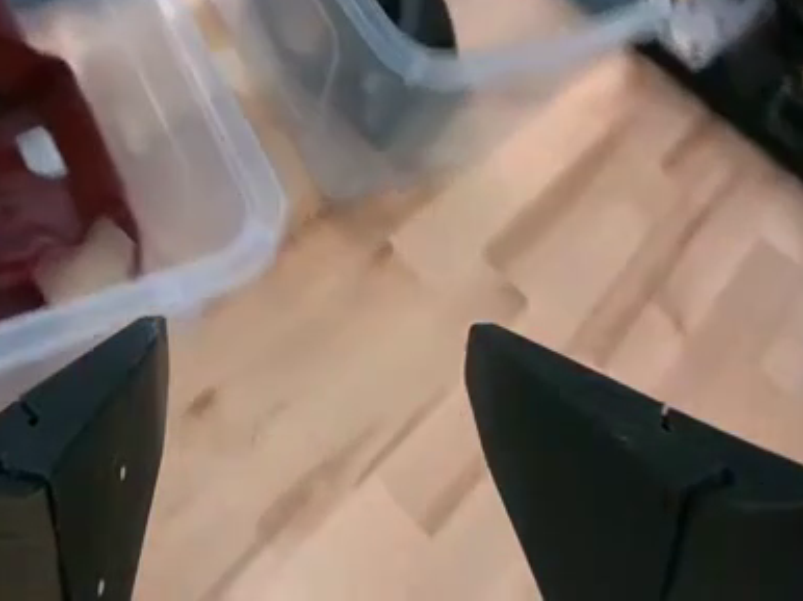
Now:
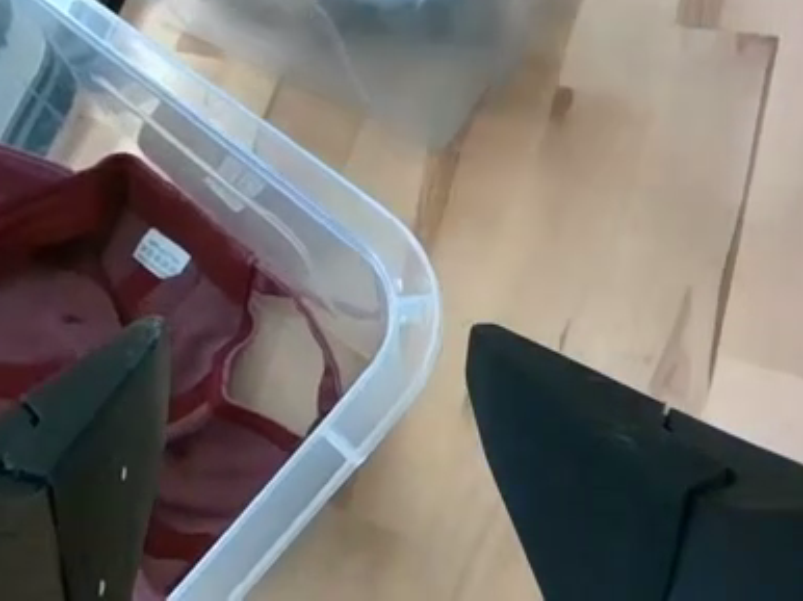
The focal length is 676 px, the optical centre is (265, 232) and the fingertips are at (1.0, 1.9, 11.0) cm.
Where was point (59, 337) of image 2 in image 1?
out of view
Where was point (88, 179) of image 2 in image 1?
[29, 58]
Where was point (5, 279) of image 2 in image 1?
out of view
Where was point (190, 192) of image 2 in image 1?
[104, 120]
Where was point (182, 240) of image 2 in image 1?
[66, 153]
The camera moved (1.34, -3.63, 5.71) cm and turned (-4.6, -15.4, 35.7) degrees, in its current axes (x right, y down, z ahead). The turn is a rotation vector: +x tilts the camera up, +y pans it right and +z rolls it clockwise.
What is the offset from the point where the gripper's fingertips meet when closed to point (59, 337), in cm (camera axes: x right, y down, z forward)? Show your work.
Same point in image 1: out of view, so can't triangulate
Depth by eye ≈ 30.5 cm
Right of the camera = (x - centre x) × depth / focal length = (59 - 265) × 30.5 / 676 = -9.3 cm
Down from the camera = (y - centre y) × depth / focal length = (337 - 232) × 30.5 / 676 = 4.7 cm
Offset = (right, down, depth) - fingertips = (-9.3, 4.7, 30.5) - (1.0, 1.9, 11.0) = (-10.3, 2.8, 19.5) cm
Between the fingers? no
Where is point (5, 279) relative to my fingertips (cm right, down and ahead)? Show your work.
Same point in image 1: out of view, so can't triangulate
Depth by eye ≈ 30.9 cm
Right of the camera = (x - centre x) × depth / focal length = (5 - 265) × 30.9 / 676 = -11.9 cm
Down from the camera = (y - centre y) × depth / focal length = (279 - 232) × 30.9 / 676 = 2.1 cm
Offset = (right, down, depth) - fingertips = (-11.9, 2.1, 30.9) - (1.0, 1.9, 11.0) = (-12.9, 0.2, 19.9) cm
Between the fingers? no
